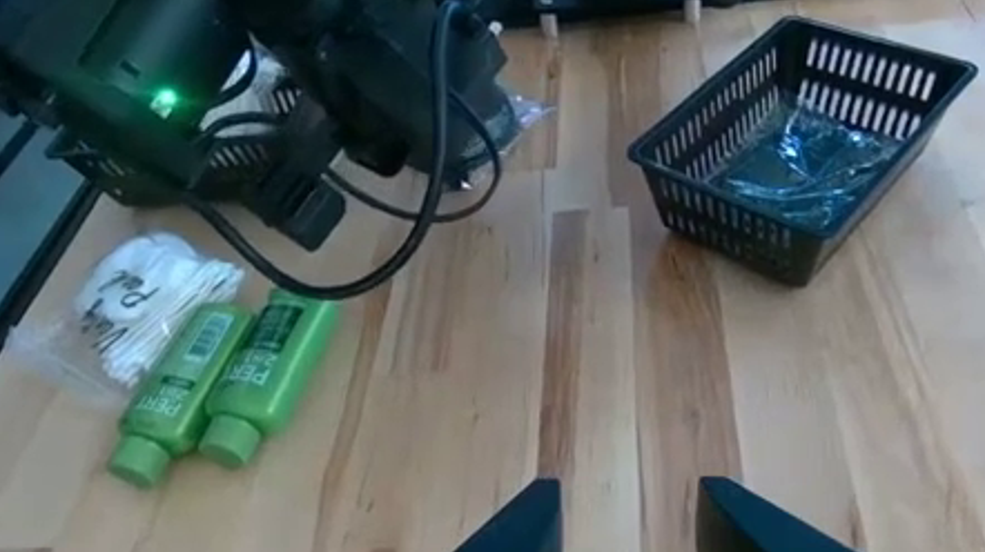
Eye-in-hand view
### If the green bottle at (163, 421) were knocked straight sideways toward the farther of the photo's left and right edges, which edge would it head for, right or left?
right

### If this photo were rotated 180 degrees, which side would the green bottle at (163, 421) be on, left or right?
right

